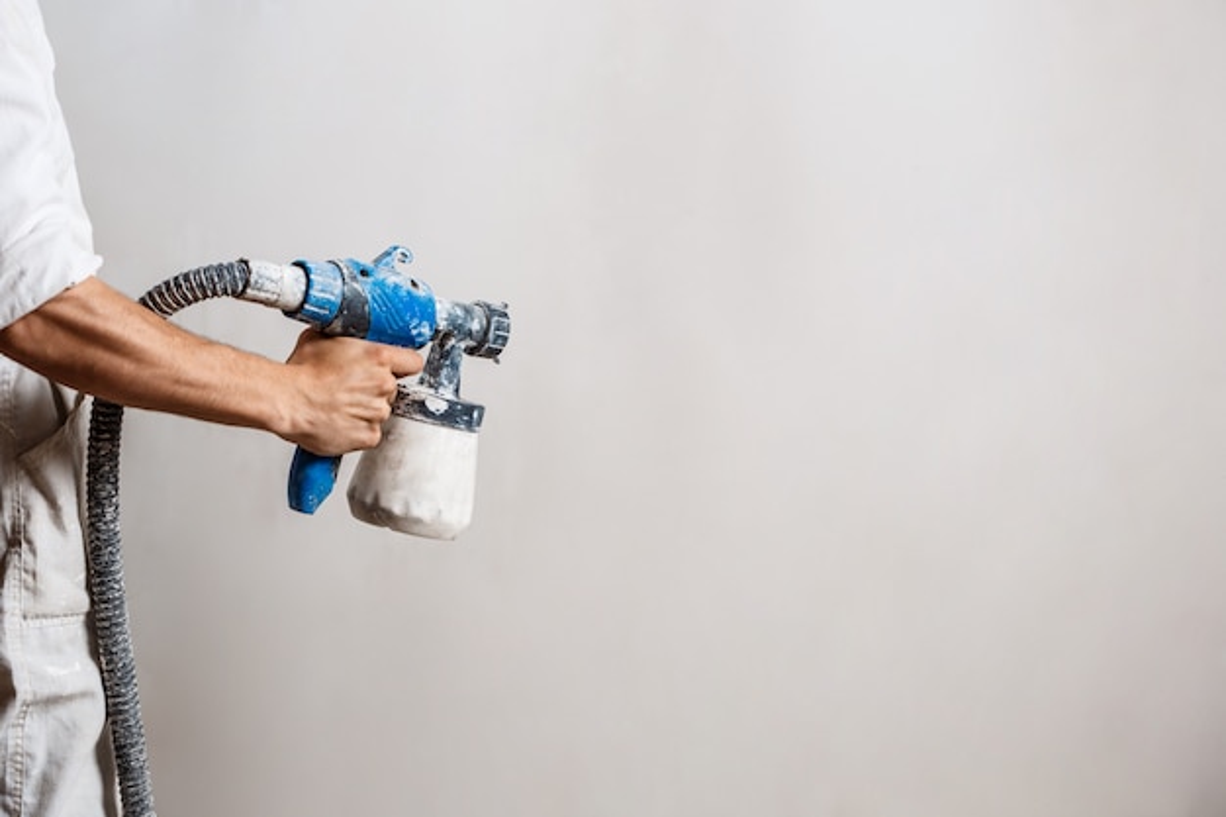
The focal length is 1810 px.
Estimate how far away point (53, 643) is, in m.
1.433
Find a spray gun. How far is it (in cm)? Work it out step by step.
Location: (420, 408)
Edges: (355, 261), (439, 537)
Size in the image = √((439 - 355)² + (537 - 261)²) = 288 px
True size ≈ 23.0 cm
Depth = focal length × true size / size in the image = 1810 × 23.0 / 288 = 144.5 cm
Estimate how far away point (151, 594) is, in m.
1.870
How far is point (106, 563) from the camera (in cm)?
140.4
